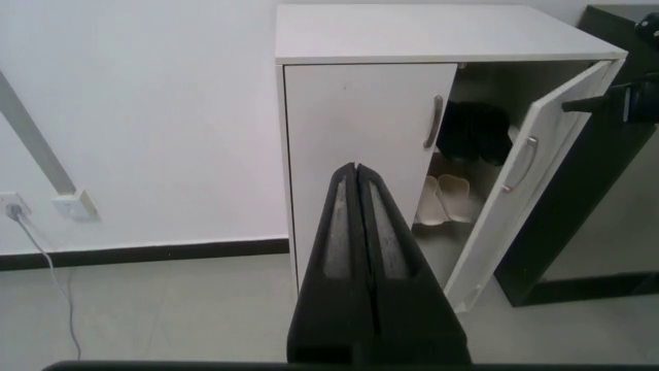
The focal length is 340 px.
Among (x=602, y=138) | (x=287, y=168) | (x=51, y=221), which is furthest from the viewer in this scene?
(x=51, y=221)

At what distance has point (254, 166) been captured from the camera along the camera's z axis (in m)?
0.893

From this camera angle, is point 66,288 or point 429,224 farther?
point 66,288

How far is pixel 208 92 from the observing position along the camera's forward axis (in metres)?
0.743

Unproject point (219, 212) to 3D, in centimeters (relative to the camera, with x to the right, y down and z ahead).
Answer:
(-31.8, 6.5, 99.7)

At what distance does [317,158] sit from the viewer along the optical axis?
544mm

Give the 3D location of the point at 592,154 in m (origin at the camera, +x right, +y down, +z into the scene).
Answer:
(0.567, -0.079, 0.716)

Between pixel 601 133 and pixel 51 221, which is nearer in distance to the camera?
pixel 601 133

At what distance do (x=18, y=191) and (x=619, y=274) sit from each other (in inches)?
66.73

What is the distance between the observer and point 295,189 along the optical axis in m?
0.581

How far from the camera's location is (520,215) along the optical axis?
718 mm

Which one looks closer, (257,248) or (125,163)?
(125,163)

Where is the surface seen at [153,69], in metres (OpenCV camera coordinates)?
(-0.360, -0.252, 0.698)

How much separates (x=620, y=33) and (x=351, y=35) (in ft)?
1.803

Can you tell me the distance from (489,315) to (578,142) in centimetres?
56.1

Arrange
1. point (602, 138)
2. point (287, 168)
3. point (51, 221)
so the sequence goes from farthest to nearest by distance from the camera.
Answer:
1. point (51, 221)
2. point (602, 138)
3. point (287, 168)

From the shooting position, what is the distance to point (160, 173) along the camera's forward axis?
2.880ft

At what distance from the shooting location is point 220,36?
67.2 centimetres

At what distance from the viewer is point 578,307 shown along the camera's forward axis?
3.453 ft

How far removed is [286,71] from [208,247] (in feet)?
2.597

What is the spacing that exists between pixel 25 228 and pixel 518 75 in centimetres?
133.8

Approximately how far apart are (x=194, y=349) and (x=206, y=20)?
0.823 m

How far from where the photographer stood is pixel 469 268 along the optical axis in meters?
0.757
